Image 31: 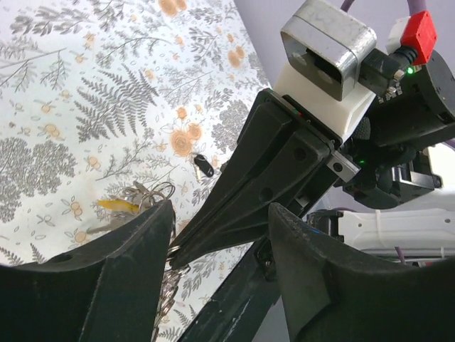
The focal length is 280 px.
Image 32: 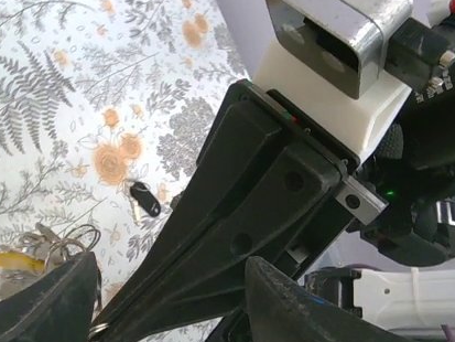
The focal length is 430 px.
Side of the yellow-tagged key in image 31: left.
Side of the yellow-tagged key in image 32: left.
